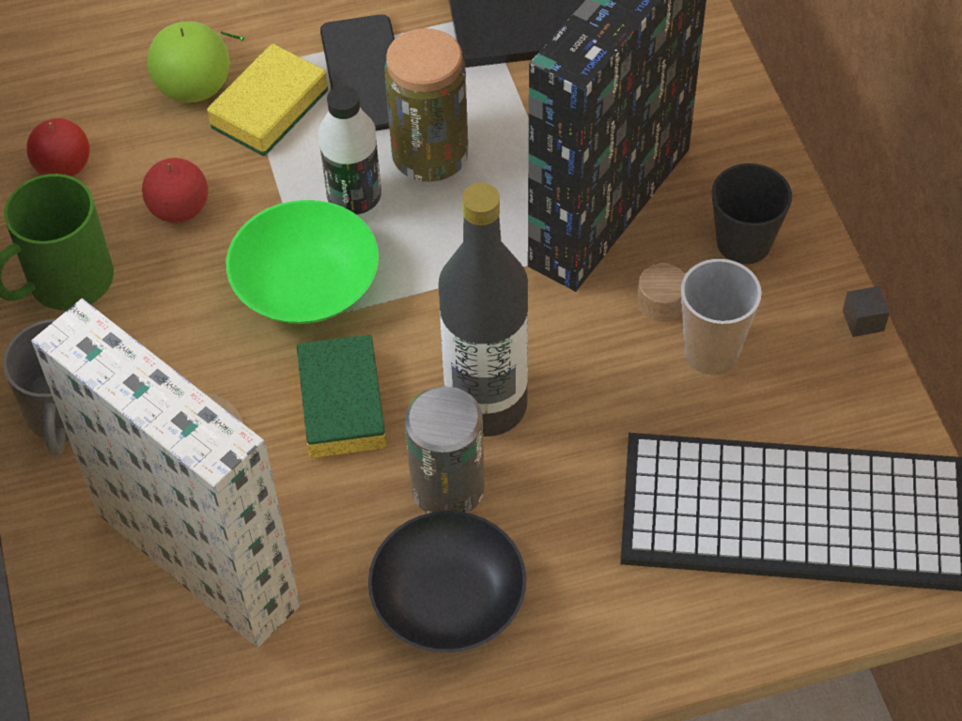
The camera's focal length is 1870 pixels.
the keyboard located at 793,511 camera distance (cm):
165
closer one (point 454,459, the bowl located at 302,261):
point 454,459
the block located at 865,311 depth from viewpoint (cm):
175
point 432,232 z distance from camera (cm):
185
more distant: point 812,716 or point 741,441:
point 812,716
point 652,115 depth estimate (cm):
175
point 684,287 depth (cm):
168
